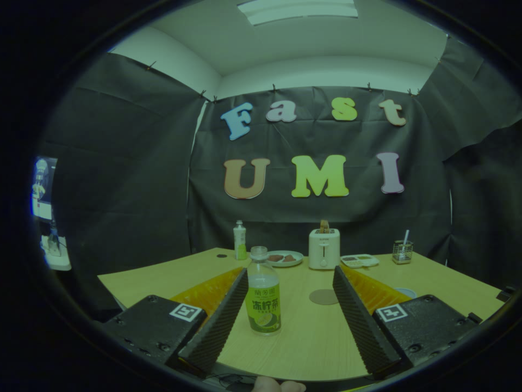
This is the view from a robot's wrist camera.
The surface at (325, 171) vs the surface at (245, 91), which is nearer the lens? The surface at (325, 171).
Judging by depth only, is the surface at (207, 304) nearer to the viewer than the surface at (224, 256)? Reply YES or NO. YES.
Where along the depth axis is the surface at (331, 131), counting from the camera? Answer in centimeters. 96 centimetres.
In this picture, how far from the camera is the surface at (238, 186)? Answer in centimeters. 107 centimetres.
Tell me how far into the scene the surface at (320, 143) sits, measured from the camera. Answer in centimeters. 98 centimetres.
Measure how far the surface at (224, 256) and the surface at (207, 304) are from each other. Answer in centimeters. 76 centimetres.
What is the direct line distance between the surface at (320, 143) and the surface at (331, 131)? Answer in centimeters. 12 centimetres.
